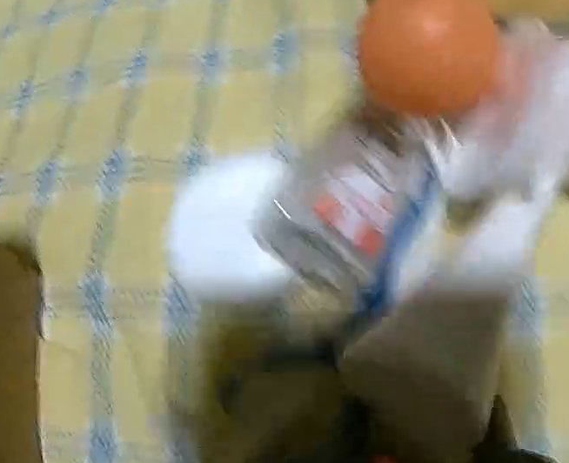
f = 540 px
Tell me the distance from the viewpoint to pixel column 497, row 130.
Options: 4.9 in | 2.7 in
4.9 in
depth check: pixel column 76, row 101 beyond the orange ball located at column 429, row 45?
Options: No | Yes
Yes
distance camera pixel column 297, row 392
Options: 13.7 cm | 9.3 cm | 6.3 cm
13.7 cm
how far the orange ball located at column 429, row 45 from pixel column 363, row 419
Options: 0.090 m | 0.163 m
0.090 m
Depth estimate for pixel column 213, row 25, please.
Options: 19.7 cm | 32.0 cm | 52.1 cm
19.7 cm
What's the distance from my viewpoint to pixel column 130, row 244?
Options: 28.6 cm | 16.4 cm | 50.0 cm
16.4 cm
